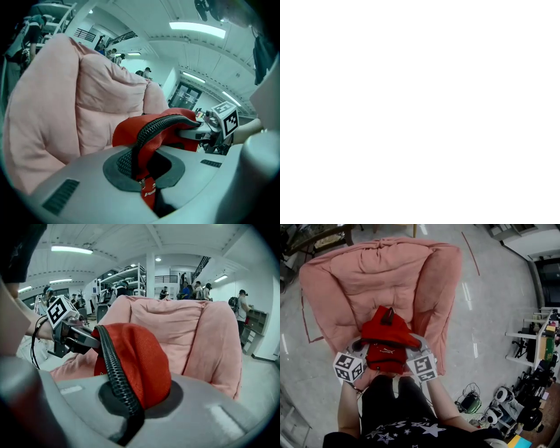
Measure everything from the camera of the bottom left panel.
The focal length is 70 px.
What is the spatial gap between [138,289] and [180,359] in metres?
2.107

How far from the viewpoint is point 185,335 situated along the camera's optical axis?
25.5 cm

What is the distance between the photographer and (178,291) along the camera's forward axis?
313.0cm

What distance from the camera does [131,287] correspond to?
6.793 feet

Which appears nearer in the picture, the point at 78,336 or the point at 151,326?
the point at 78,336

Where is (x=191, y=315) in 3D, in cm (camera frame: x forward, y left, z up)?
(23.8, -21.4, 8.7)

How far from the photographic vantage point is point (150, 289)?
6.628ft

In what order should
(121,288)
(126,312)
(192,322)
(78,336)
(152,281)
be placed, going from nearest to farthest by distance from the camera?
(78,336)
(192,322)
(126,312)
(121,288)
(152,281)

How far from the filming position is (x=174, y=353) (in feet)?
0.892

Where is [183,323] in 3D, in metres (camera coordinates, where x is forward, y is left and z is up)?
(0.252, -0.181, 0.051)

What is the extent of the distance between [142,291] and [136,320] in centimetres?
209.0

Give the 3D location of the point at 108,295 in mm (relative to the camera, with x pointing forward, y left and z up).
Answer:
(1072, 586, 756)

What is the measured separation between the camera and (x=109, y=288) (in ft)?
3.443

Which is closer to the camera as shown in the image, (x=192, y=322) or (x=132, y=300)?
(x=192, y=322)

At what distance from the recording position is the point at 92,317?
340.9 cm

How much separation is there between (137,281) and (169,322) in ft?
7.420

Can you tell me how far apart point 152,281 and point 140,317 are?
2.357 m

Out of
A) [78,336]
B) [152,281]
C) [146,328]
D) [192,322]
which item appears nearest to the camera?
[78,336]

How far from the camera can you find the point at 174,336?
0.902 feet

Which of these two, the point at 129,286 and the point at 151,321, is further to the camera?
the point at 129,286

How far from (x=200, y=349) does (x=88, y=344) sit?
0.344 metres

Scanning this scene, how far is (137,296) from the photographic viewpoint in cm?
40.3

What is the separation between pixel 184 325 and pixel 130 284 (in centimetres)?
225.8
